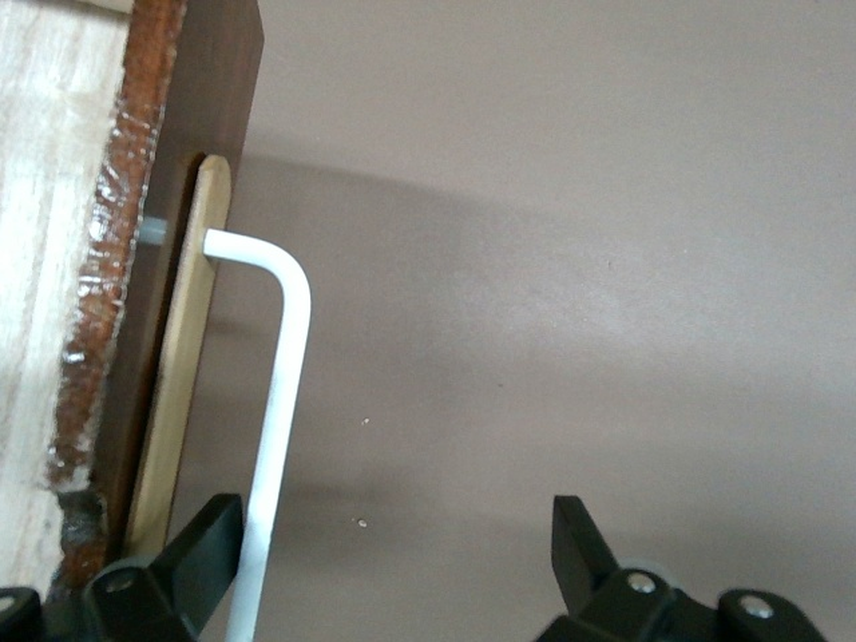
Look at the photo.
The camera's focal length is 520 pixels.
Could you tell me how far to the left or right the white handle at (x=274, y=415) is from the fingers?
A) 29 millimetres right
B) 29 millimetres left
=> B
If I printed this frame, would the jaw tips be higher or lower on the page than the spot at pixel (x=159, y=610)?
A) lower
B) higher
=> B
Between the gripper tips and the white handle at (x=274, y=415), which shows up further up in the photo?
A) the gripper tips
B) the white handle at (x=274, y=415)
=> B
